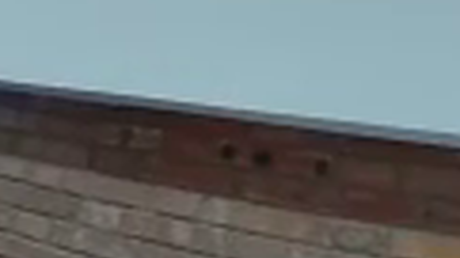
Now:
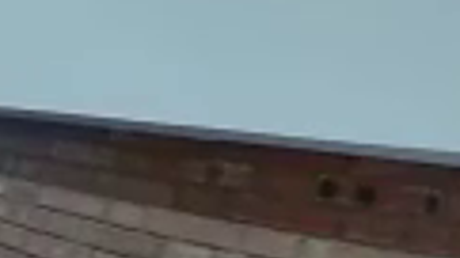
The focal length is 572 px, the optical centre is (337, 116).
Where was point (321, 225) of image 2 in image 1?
[221, 185]
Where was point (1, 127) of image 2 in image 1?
out of view
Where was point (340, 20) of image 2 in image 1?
out of view
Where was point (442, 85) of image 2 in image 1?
[328, 59]
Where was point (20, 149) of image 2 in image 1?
out of view
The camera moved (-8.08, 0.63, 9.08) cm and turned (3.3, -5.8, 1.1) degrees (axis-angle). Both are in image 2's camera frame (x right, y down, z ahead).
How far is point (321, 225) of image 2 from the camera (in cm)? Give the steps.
Same point in image 1: (221, 185)
Lens distortion: small
Without the rotation = (221, 185) rotated by (-3.3, 5.8, -1.1) degrees = (281, 219)
Parallax in x = 281 - 321 = -40 px
Pixels from centre = 281 - 337 = -56 px
Depth = (focal length * move right - pixels from centre * move ahead) / parallax = (572 * (-8.08) - (-56) * 9.08) / (-40) = (-4621.76 - (-508.48)) / (-40) = -4113.28 / (-40) = 102.8 cm
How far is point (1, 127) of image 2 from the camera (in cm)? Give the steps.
Same point in image 1: out of view, so can't triangulate
Estimated depth ~ 145.7 cm
